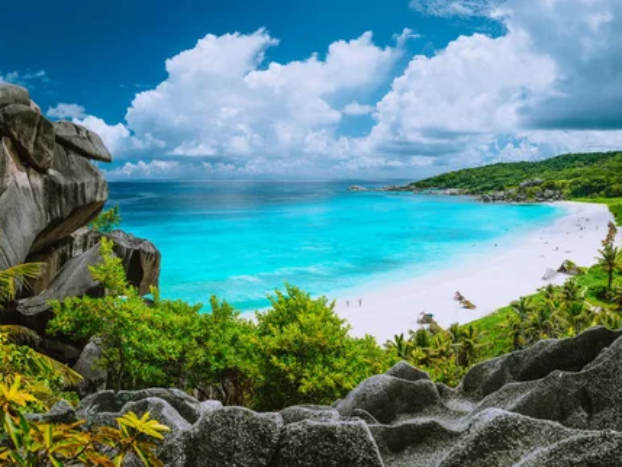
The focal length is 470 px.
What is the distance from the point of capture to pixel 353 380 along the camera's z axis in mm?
15042

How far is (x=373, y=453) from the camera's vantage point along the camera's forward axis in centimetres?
451

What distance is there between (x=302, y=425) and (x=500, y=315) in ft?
126

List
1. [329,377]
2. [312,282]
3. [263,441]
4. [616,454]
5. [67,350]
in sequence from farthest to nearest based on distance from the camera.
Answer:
[312,282], [67,350], [329,377], [263,441], [616,454]

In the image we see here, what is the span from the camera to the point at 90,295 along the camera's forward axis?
880 inches

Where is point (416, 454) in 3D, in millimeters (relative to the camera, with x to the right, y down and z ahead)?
(1315, 2740, 5739)

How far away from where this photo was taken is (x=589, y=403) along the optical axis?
19.9 ft

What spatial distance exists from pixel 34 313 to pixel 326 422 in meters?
21.6

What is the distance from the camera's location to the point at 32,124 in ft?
73.7

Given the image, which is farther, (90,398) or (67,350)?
(67,350)

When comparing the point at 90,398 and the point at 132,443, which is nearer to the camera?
the point at 132,443

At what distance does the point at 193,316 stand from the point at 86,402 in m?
9.19

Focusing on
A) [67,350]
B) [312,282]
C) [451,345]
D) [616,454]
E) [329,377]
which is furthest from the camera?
[312,282]

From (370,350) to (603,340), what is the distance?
39.3ft

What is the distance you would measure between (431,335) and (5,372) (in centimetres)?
2784

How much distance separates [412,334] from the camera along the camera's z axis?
3295 centimetres

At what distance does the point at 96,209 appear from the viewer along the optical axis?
1030 inches

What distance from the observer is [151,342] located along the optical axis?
50.9 ft

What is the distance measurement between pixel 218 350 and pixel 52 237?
45.6 ft

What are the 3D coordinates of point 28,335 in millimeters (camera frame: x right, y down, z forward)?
(-12968, 4704, 21840)

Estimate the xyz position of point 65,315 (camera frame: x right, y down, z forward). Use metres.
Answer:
(-8.59, 2.88, 16.66)

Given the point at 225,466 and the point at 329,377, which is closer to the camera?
the point at 225,466

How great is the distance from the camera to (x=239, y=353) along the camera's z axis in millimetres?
16786
